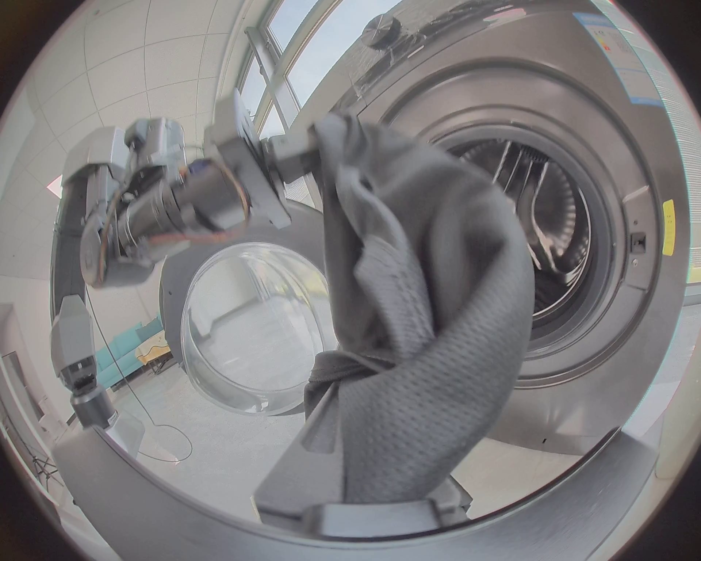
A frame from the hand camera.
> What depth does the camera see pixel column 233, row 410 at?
24.7 centimeters
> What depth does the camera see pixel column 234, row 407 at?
24.9 centimeters
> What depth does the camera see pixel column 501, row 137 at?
13.1 centimeters
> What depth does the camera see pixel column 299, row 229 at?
29.6 centimeters
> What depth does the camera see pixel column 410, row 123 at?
19.0 centimeters
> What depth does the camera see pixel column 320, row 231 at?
30.4 centimeters
